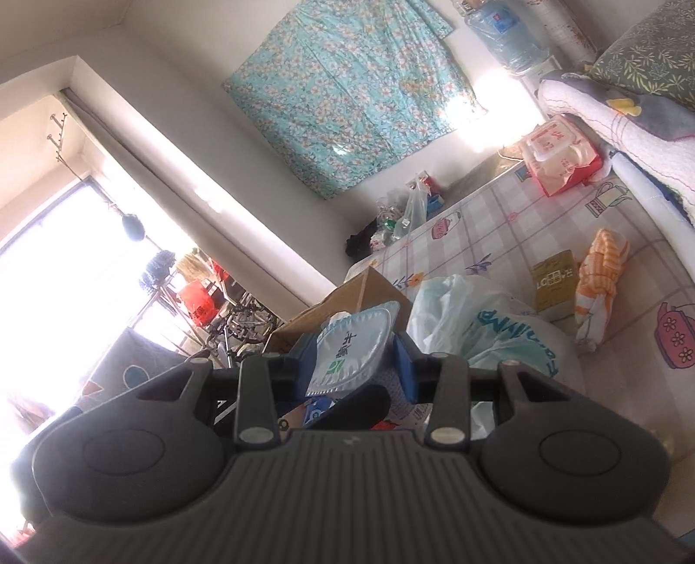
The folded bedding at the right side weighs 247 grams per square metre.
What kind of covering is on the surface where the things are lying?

They are on a pale checked covering printed with pictures such as teapots and flowers.

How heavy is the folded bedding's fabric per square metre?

It weighs 247 grams per square metre.

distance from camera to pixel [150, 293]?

252 centimeters

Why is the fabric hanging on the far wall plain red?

It isn't plain red; the hanging fabric is light blue with a floral pattern.

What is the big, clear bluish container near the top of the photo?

It looks like a large plastic water jug.

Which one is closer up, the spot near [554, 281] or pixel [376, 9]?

the spot near [554, 281]

